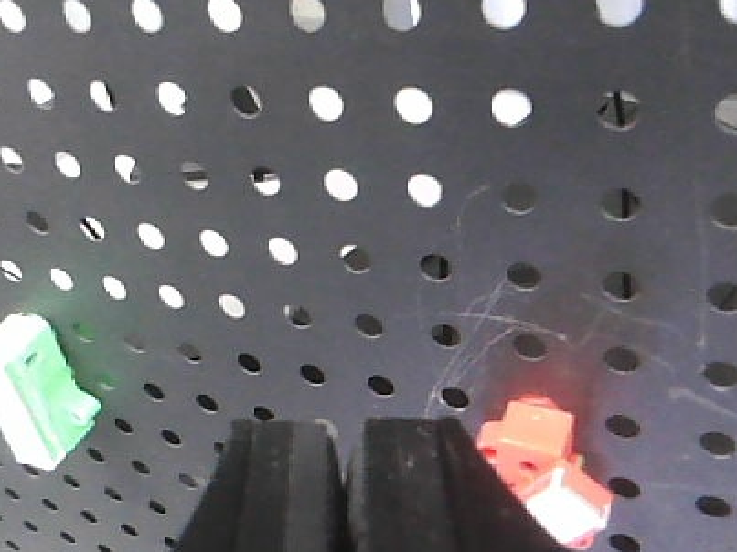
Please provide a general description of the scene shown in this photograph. The photograph shows a dark perforated panel viewed at an angle, with a green and white object mounted at the left and a red-orange object with a white face at the lower right. Dark gripper fingers extend into view from the bottom edge. Bright light shows through many of the holes in the upper part of the panel.
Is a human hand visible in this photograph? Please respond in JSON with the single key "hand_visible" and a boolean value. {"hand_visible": false}
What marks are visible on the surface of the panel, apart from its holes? Thin, pale scratches or scuff marks are visible on the panel.
Depth to the point at (x=631, y=379), please. In millimeters, please. Roughly is fine. Leave out the unit. 173
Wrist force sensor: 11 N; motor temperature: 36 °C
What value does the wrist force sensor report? The wrist force sensor reports 11 N.
